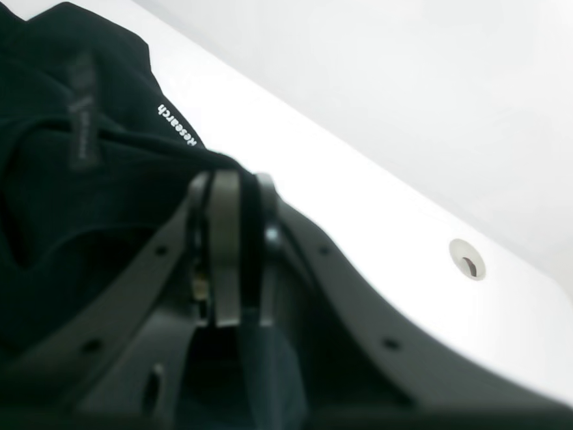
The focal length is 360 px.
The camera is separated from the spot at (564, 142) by 57.8 cm.
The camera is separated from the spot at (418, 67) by 54.9 cm.
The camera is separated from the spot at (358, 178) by 58.5 cm.
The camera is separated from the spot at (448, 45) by 52.3 cm.
